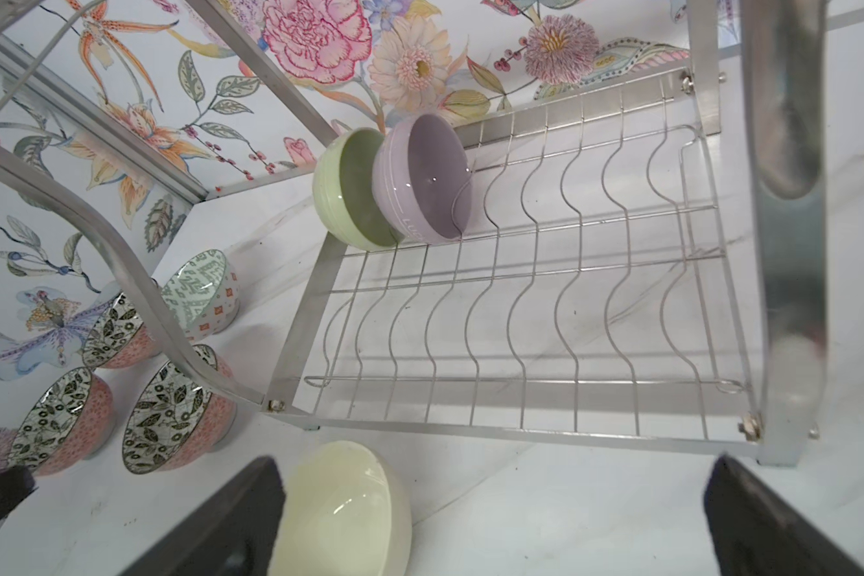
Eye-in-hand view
The lateral offset of the dish rack located at (564, 326) from the gripper fingertips is 6.6 centimetres right.
The separation between the fingertips and the pale green bowl located at (347, 210) measures 32.4 centimetres.
Ignoring sideways offset, the dish rack located at (564, 326) is ahead of the fingertips along the approach axis by 22.9 centimetres.
